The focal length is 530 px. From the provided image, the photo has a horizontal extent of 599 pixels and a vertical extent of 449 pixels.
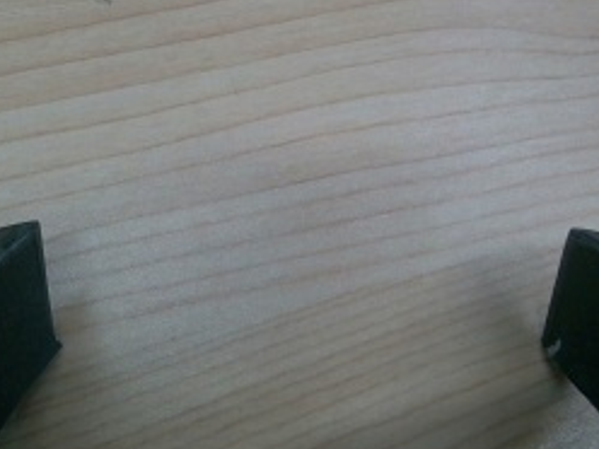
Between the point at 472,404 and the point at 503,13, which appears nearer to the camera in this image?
the point at 472,404

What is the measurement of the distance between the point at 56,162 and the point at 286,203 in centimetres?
5.0

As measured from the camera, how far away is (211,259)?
0.336 feet

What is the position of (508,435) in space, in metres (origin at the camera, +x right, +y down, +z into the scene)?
(0.036, 0.037, 0.094)

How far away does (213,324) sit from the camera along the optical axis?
97 millimetres

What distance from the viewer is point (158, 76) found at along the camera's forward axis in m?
0.120

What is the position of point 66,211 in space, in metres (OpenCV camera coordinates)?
(-0.048, -0.003, 0.103)

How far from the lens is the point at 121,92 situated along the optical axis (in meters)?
0.117

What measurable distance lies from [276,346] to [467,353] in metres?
0.035

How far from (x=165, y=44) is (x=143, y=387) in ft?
0.262

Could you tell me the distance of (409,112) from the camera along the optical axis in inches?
4.84

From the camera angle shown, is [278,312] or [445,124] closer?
[278,312]

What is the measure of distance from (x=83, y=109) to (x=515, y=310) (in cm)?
10.0

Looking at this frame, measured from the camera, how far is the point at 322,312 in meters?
0.100

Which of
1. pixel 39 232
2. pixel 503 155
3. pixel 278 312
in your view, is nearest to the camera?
pixel 39 232

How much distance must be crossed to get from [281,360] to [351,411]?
1.5cm

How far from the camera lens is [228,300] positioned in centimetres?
9.9

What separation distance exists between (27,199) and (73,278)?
2.1cm

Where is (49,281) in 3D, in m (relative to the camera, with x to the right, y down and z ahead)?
(-0.048, 0.011, 0.096)

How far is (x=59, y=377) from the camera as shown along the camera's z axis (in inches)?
3.53

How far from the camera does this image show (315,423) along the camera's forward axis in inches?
3.60

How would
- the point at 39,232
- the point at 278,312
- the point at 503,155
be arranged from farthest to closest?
the point at 503,155, the point at 278,312, the point at 39,232

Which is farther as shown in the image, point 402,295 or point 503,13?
point 503,13
